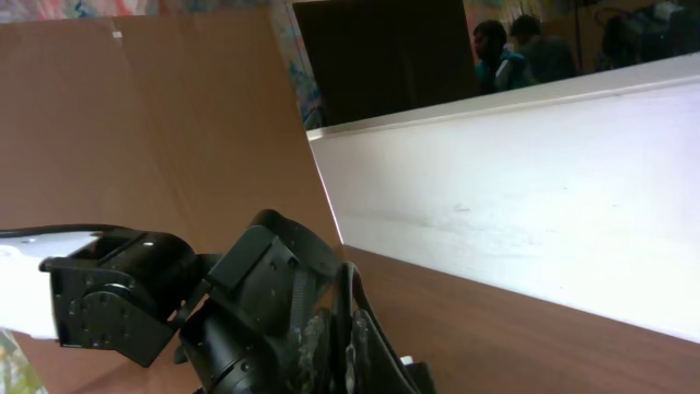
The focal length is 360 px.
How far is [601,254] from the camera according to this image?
55.7 centimetres

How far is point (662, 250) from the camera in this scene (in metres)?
0.491

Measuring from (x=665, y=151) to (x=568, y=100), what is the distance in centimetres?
13.5

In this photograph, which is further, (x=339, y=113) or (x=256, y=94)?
(x=339, y=113)

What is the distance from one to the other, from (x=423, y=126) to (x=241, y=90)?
1.713 feet

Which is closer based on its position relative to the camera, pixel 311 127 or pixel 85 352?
pixel 85 352

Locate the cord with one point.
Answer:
(347, 293)

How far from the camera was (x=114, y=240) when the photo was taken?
24.2 centimetres

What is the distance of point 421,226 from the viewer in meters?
0.860

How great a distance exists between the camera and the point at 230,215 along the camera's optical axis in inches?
38.21

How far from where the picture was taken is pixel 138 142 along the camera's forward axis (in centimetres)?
83.1

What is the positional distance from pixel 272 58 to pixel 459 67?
0.838 metres

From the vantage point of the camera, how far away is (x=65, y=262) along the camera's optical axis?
208 millimetres

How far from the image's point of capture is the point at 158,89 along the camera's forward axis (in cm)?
84.9

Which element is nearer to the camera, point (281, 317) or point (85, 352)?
point (281, 317)

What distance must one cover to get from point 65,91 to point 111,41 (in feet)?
0.489

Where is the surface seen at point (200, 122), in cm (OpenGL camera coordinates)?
(-37.6, 19.1, -91.1)

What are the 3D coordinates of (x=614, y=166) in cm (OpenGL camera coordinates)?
(38.0, 4.2, -50.0)
